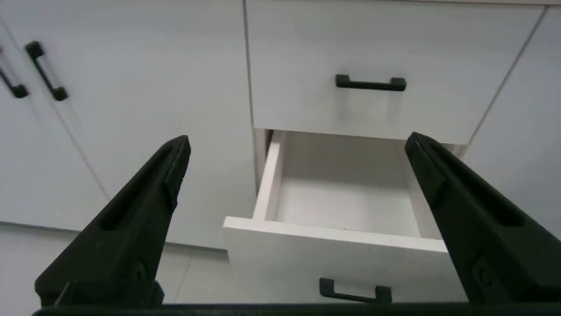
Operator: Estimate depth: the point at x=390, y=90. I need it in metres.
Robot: The depth is 0.416 m.
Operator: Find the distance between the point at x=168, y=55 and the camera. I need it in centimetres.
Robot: Looks like 44.1 cm.
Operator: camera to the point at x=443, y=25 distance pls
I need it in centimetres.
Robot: Close to 37.0 cm.
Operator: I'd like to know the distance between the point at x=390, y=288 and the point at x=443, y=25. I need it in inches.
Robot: My estimate is 14.3 in.
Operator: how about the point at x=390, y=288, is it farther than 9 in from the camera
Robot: yes
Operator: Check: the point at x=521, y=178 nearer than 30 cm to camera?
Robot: no
